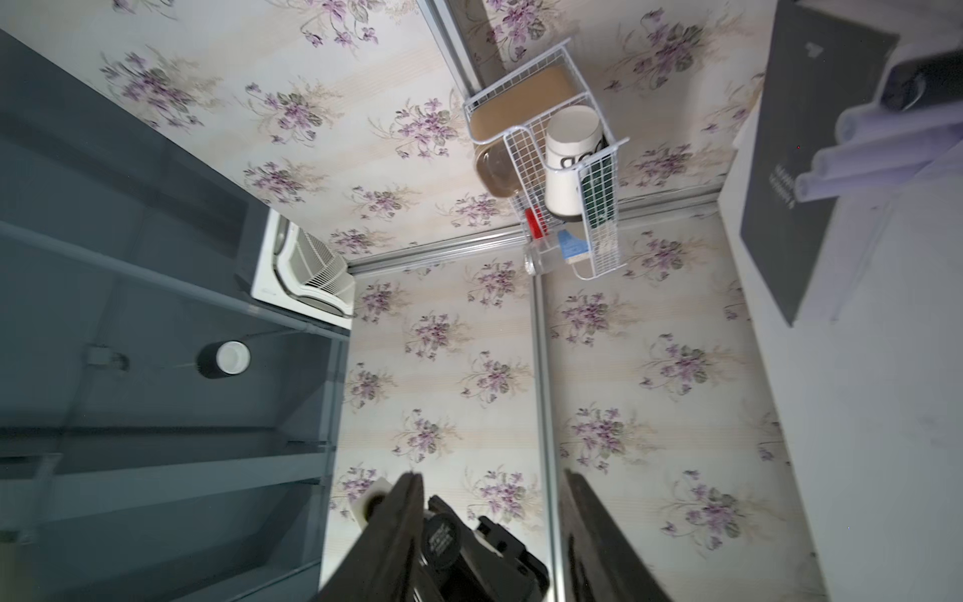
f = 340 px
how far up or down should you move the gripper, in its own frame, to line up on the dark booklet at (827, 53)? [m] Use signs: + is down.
-0.133

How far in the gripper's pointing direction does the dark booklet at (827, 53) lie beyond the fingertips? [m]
0.269

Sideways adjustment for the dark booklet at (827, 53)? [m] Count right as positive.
+0.277

